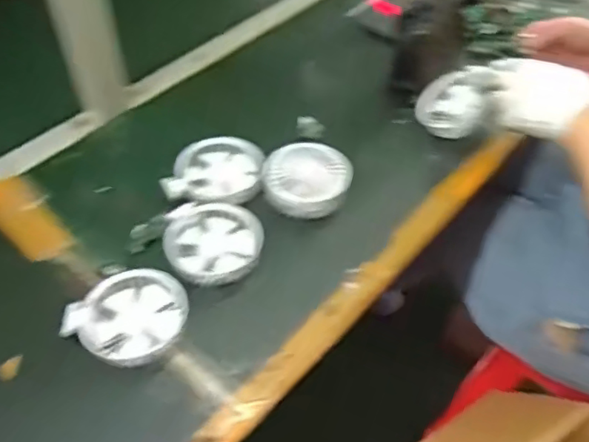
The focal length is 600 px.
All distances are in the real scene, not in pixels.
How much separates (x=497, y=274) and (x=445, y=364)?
0.564 metres

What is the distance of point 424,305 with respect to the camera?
129.8cm

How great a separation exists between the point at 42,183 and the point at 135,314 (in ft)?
0.691

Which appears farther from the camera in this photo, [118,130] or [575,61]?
[575,61]

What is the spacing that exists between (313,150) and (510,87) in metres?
0.234

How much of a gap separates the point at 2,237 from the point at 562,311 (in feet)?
2.185

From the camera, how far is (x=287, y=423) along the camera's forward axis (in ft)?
4.017

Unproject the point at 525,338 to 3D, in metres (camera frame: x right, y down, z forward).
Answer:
(0.313, 0.159, 0.792)

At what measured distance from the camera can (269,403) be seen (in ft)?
1.794

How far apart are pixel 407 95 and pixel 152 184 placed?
1.140 ft

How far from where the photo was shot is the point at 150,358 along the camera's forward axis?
1.785ft

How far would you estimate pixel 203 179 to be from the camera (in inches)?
26.90

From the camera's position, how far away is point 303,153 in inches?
27.35

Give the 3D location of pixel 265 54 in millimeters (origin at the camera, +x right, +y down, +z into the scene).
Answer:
(-39, -228, 818)

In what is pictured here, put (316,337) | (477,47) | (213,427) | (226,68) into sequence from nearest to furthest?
(213,427)
(316,337)
(226,68)
(477,47)

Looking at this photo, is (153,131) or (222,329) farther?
(153,131)

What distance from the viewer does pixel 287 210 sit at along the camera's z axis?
26.01 inches

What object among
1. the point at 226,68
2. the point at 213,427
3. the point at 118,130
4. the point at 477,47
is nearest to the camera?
the point at 213,427

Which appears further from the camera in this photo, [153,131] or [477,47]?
[477,47]

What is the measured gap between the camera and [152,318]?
1.870 feet

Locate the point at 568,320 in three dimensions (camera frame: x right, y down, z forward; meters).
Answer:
(0.342, 0.123, 0.728)

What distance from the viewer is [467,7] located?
2.862ft

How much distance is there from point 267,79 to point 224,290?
348 mm
